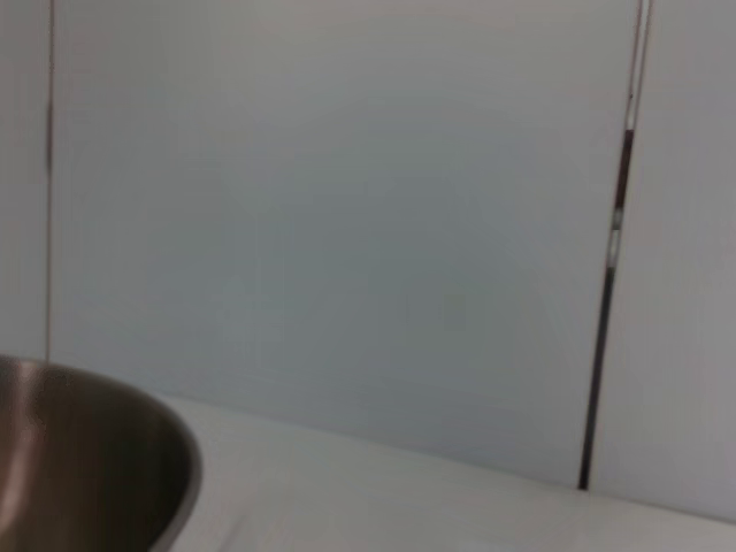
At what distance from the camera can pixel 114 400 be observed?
235 mm

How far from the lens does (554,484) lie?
410 mm

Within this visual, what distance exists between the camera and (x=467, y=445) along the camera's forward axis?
16.93 inches

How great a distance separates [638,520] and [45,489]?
11.58 inches

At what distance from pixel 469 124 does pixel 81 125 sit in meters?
0.289

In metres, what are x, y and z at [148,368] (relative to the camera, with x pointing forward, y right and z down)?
(0.515, -0.167, 0.067)

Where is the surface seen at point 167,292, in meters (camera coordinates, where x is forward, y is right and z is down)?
(0.500, -0.149, 0.011)

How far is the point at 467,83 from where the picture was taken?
0.401m

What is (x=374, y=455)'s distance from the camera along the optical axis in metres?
0.430

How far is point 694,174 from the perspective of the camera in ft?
1.194

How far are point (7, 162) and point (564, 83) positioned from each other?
1.366ft

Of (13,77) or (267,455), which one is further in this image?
(13,77)

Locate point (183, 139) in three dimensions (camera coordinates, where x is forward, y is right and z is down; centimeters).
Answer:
(47.8, -13.1, -9.4)

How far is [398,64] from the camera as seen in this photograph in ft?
1.361

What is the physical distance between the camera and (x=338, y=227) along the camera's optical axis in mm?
443

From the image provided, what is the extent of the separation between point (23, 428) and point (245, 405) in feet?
0.791

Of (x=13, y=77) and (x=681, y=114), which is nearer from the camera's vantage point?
(x=681, y=114)

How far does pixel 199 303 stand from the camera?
1.610 ft

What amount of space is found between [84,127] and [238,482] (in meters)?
0.288

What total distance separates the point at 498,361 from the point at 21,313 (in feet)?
1.243

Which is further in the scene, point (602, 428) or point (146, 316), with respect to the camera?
point (146, 316)
